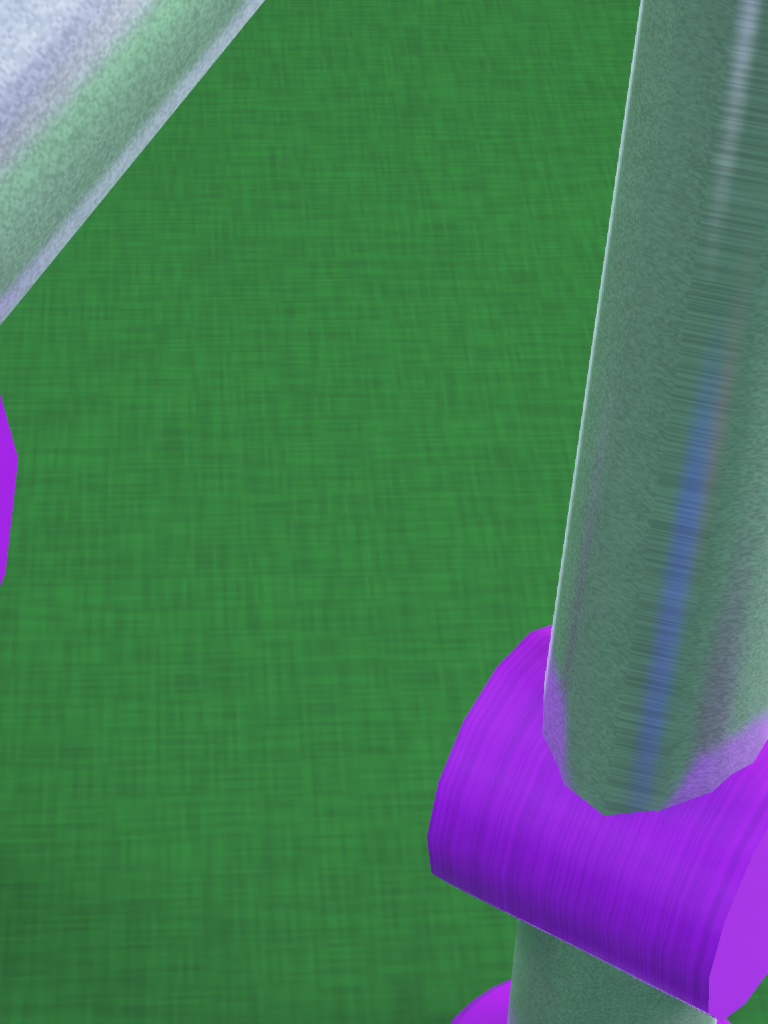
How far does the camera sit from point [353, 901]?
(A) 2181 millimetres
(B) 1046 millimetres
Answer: B
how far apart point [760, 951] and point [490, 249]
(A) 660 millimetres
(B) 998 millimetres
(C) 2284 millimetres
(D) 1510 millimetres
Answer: A
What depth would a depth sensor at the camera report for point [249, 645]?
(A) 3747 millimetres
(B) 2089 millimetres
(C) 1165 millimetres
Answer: C
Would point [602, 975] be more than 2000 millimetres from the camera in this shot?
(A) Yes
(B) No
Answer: B
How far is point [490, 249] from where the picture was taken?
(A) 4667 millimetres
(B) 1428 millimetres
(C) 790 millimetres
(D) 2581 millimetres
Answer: B
